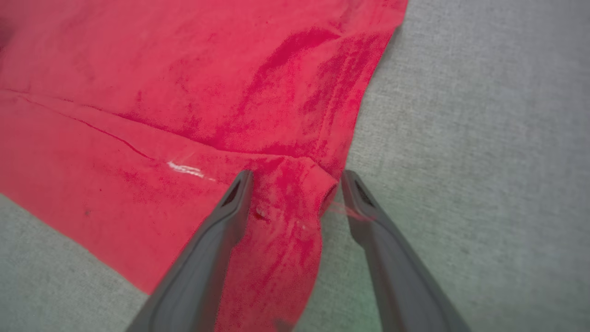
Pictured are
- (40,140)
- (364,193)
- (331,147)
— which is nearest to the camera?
(364,193)

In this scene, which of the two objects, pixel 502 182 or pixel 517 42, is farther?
pixel 517 42

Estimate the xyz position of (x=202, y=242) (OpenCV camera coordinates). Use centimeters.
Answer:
(-2.9, 2.5, 7.1)

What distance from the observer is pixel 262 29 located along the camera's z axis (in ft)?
0.448

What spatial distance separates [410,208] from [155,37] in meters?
0.189

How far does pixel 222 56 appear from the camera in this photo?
136 mm

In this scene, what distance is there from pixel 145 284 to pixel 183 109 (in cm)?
9.5

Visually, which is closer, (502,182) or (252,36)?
(502,182)

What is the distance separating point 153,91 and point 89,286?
0.379 feet

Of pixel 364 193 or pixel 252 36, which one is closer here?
pixel 364 193

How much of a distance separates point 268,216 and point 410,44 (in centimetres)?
12.9

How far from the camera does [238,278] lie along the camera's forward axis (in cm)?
10.4

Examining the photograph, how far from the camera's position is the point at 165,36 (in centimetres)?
14.8

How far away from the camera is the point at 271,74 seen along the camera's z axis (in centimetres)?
12.7

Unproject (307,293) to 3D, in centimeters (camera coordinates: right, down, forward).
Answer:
(0.6, 5.8, 10.1)

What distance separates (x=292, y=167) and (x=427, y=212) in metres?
0.068

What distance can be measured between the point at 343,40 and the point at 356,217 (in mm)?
97

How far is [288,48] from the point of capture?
0.419 ft

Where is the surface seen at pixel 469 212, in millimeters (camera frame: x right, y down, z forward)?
(82, 23, 103)

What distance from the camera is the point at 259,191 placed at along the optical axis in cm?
11.2

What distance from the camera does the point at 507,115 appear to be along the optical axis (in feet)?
0.373

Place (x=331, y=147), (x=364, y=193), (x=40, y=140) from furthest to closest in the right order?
(x=40, y=140) → (x=331, y=147) → (x=364, y=193)

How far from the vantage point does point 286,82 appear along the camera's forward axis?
0.412ft
